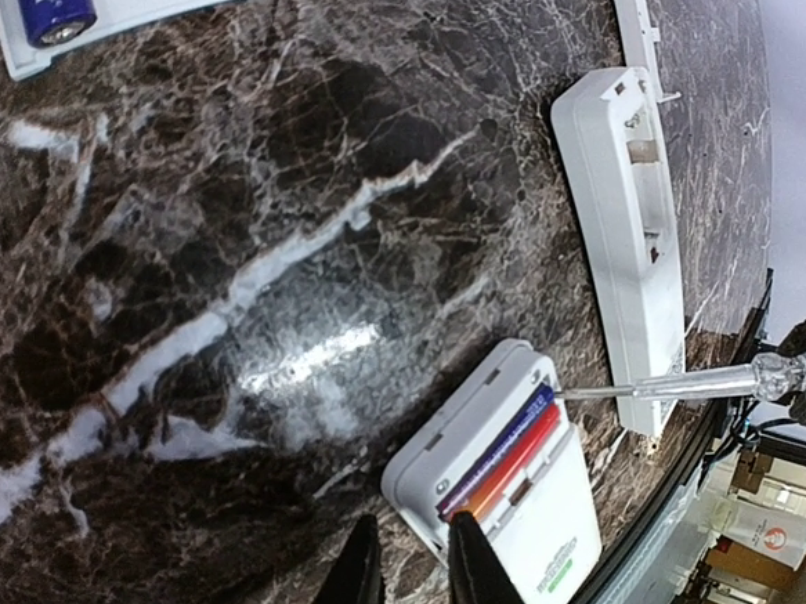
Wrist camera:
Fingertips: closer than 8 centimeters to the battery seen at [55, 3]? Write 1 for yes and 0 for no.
0
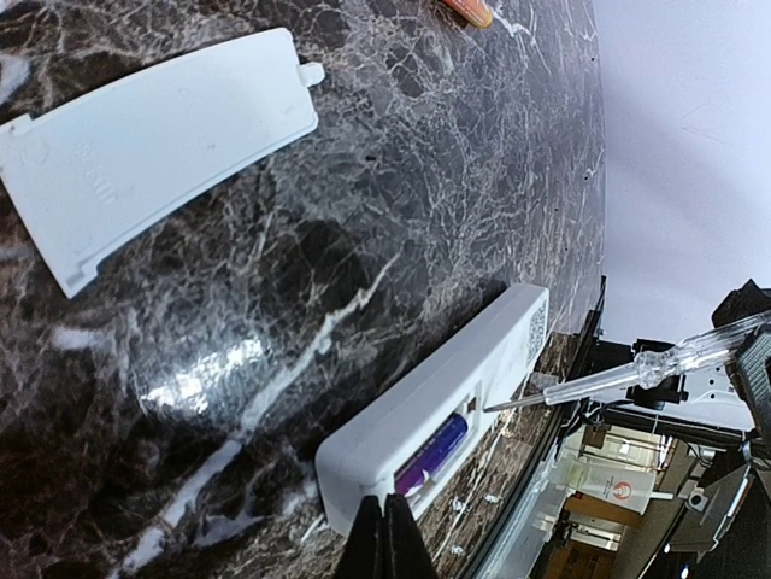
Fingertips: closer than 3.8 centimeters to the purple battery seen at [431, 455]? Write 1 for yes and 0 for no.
1
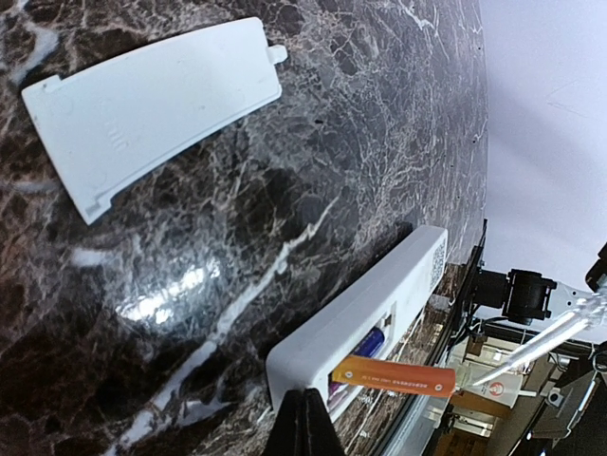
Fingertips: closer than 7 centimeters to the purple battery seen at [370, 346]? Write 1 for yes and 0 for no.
1
